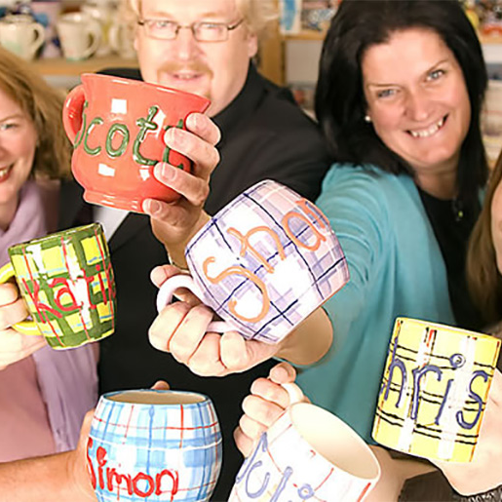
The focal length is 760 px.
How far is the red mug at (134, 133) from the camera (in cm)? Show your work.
Endpoints: (63, 106), (208, 106)
Physical size ≈ 14.4 cm
Apparent size = 208 - 63 = 145 px
Depth = focal length × physical size / apparent size = 760 × 14.4 / 145 = 75.5 cm
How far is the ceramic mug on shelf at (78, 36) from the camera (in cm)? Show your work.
Endpoints: (78, 12), (78, 61)
Physical size ≈ 14.9 cm
Apparent size = 61 - 12 = 49 px
Depth = focal length × physical size / apparent size = 760 × 14.9 / 49 = 231.1 cm
